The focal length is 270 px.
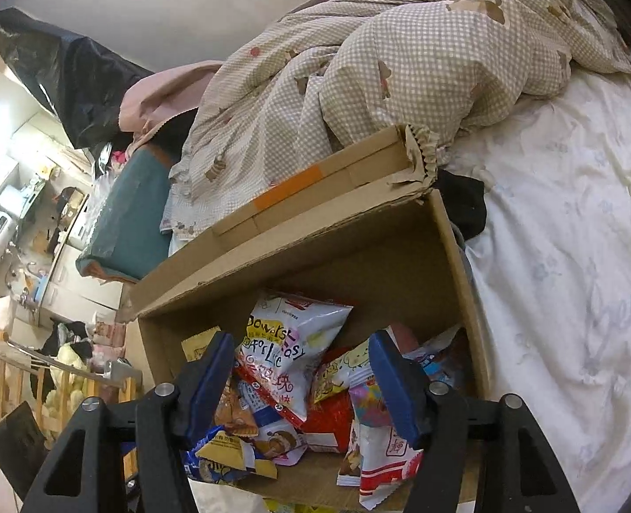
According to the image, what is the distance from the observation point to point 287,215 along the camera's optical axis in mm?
336

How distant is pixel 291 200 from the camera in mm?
329

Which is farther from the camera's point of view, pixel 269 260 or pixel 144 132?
pixel 144 132

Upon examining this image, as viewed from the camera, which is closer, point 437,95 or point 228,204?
point 437,95

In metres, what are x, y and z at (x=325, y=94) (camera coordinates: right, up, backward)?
(0.017, 0.220, -0.323)

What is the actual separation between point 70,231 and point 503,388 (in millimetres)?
3120

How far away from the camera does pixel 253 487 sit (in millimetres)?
171

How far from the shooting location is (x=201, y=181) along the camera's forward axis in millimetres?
581

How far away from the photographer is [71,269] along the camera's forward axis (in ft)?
5.873

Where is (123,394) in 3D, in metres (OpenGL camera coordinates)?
(-1.125, -0.810, -1.153)

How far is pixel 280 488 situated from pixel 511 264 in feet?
0.923

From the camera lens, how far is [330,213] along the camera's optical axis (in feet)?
0.542

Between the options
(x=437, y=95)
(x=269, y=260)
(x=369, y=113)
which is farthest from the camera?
(x=369, y=113)

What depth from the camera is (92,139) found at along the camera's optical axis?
673mm

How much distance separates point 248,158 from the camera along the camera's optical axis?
1.584ft

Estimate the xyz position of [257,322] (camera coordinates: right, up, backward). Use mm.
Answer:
(-47, -53, -214)

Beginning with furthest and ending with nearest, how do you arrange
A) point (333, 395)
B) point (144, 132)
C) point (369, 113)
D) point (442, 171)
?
point (144, 132) > point (369, 113) > point (442, 171) > point (333, 395)

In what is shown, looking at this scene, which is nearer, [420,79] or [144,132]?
[420,79]

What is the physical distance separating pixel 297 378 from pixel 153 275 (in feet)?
0.655

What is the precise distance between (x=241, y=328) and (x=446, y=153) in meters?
0.320

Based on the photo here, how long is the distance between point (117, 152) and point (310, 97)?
2.705ft

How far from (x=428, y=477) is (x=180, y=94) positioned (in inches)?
42.30

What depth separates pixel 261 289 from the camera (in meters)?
0.271
